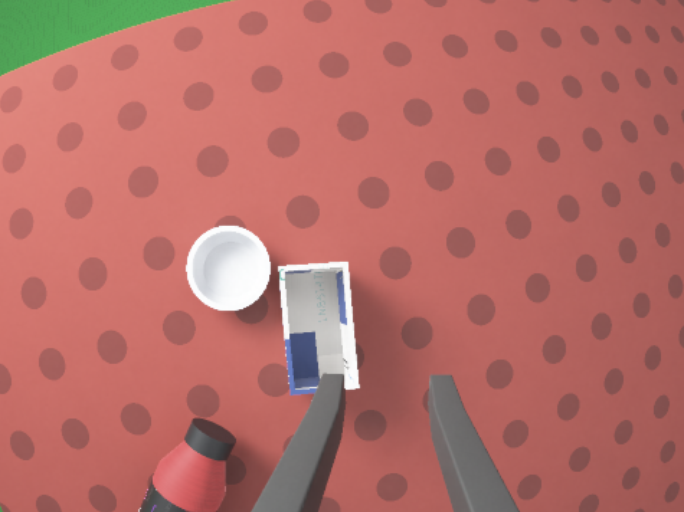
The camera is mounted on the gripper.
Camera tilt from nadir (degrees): 9 degrees
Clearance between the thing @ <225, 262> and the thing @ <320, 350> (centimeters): 0.5 cm
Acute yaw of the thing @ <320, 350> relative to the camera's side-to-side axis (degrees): 85 degrees
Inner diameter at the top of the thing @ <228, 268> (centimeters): 4.6 cm
